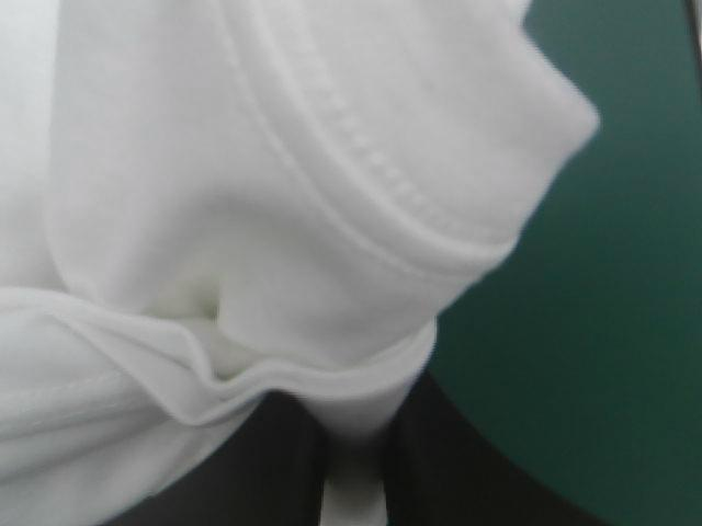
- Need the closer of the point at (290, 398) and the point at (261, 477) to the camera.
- The point at (261, 477).
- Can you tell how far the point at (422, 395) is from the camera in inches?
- 3.7 inches.
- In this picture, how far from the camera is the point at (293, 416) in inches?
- 3.4 inches.
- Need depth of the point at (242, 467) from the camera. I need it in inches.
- 2.8 inches.
